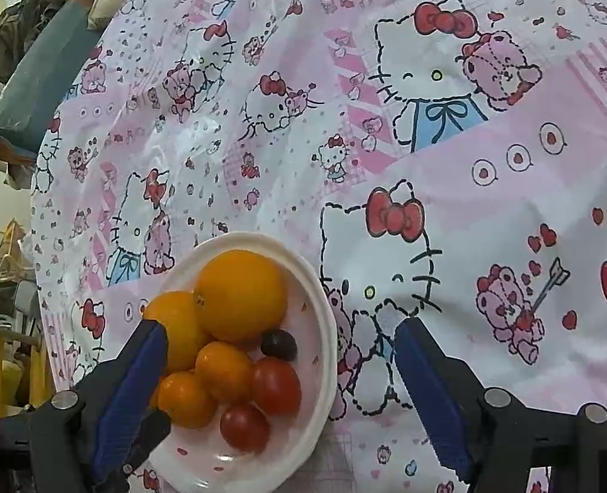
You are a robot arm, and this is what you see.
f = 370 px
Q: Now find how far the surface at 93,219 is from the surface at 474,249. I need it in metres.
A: approximately 0.418 metres
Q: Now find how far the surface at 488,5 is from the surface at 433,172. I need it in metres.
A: approximately 0.141 metres
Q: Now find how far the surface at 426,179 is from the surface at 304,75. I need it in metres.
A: approximately 0.160 metres
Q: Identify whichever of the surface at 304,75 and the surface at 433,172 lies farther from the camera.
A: the surface at 304,75
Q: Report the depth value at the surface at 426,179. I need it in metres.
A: approximately 0.207 metres
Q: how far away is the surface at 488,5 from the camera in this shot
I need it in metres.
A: approximately 0.202 metres
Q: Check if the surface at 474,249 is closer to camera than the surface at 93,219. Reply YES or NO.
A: YES
